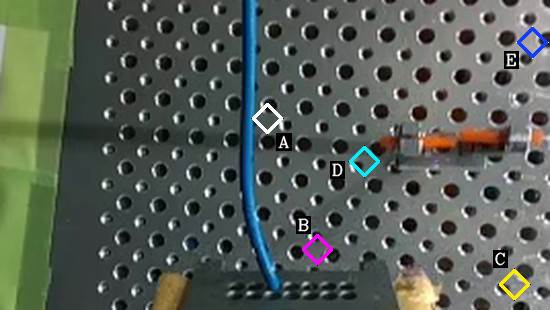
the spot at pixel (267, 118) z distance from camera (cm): 33.1
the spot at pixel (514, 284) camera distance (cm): 31.3
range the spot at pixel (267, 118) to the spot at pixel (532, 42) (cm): 13.8
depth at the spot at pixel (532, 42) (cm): 31.3
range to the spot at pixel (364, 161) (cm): 32.3
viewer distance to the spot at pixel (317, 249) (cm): 32.7
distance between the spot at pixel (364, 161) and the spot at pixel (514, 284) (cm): 10.0
